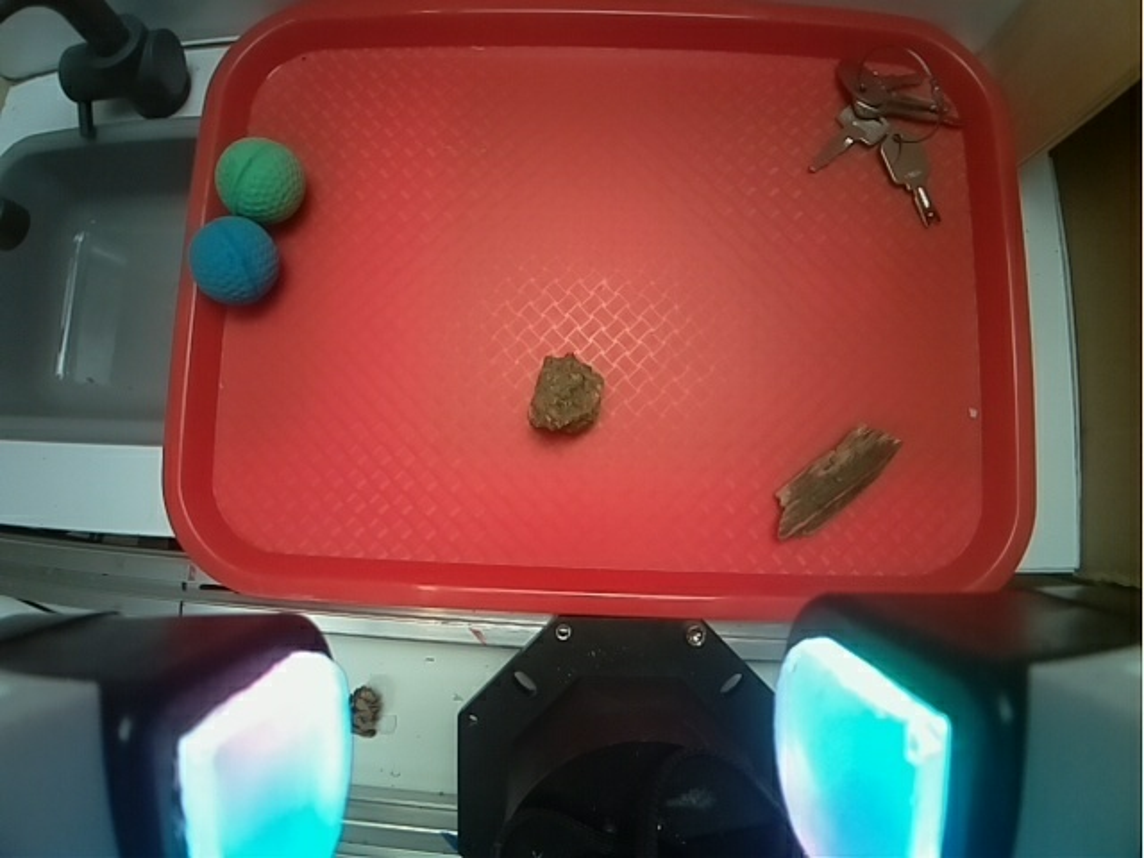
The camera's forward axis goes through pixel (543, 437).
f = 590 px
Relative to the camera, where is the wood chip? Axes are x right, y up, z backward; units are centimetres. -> (14.0, -2.1, -27.7)
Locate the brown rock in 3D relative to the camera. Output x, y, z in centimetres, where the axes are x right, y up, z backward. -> (1.1, 2.0, -28.1)
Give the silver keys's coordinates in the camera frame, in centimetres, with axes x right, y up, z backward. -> (17.7, 16.4, -29.4)
